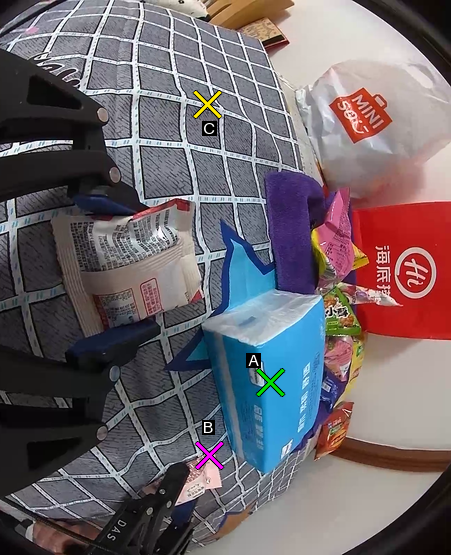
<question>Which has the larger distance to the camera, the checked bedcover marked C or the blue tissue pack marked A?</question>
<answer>the checked bedcover</answer>
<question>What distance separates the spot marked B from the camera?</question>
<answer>14.9 cm</answer>
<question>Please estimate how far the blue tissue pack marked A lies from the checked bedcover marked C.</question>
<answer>21.3 cm</answer>
